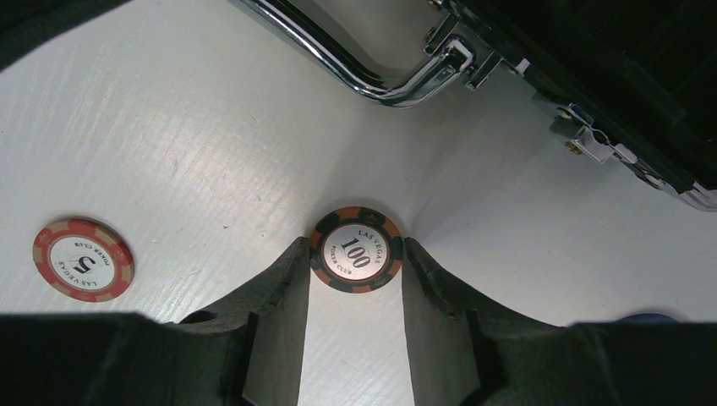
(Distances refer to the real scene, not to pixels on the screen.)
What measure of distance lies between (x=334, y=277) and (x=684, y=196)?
121 mm

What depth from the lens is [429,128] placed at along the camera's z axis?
13.5cm

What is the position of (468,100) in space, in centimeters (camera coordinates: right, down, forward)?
(3.8, -3.7, 13.0)

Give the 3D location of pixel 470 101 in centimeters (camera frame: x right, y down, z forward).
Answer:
(3.9, -3.6, 13.1)

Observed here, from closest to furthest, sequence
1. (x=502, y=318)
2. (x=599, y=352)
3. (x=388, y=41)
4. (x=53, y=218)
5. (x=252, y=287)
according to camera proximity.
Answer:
(x=599, y=352), (x=502, y=318), (x=252, y=287), (x=388, y=41), (x=53, y=218)

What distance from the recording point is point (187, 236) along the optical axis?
0.151 meters

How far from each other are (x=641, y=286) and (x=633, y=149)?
0.093 meters

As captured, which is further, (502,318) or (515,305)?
(515,305)

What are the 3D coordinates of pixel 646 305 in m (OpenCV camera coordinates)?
(0.131, 0.047, 0.166)

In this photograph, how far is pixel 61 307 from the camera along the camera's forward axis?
166 millimetres

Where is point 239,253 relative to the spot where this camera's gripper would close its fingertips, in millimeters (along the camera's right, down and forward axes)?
(-50, 4, 5)

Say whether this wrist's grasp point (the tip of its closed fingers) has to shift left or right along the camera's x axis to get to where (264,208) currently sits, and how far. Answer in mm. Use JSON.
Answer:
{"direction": "left", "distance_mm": 38}

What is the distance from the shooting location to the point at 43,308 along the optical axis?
166mm

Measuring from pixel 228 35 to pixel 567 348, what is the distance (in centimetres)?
12.9

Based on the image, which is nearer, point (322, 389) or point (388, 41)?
point (388, 41)

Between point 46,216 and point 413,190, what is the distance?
0.150m

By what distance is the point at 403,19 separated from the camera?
120 mm

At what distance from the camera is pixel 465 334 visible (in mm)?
59

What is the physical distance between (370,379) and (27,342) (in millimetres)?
173

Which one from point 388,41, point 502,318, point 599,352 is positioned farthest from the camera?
point 388,41

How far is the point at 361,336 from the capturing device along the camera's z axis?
0.173 metres

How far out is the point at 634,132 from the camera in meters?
0.101

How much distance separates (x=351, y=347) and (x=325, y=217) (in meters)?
0.070

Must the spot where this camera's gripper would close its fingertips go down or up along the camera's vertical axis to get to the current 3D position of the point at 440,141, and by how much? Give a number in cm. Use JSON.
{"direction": "up", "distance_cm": 4.0}

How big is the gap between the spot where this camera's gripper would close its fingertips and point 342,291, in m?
0.022

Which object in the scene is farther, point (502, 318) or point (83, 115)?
point (83, 115)

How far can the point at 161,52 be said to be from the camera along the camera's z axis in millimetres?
124
